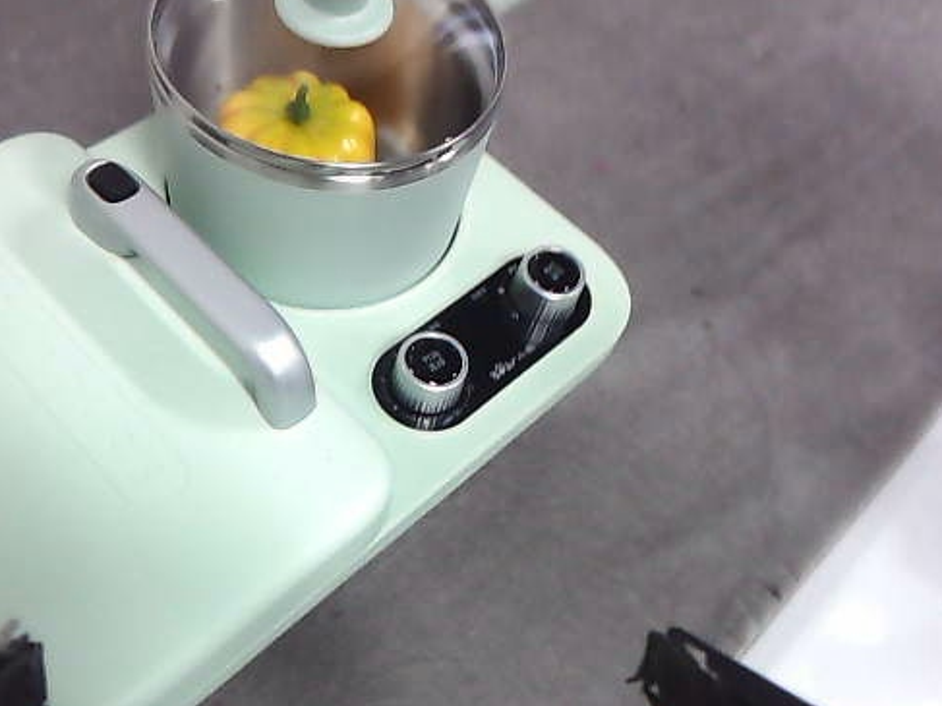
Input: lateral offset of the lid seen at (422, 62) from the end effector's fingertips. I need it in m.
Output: 0.032 meters to the right
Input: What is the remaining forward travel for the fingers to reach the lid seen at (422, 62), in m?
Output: 0.332 meters
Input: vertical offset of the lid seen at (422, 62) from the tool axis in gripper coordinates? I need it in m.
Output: 0.096 meters up
